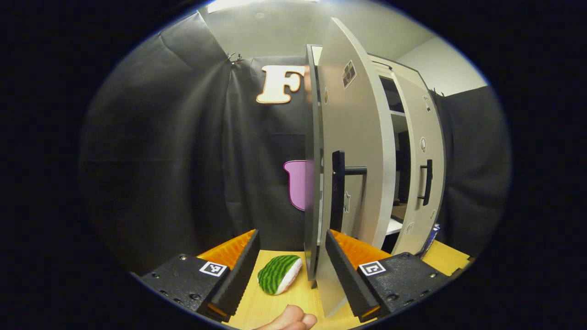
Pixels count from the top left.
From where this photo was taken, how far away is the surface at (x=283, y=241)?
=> 74.4 cm
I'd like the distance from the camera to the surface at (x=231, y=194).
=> 65.1 cm
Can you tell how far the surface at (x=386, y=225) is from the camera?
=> 11.1 cm
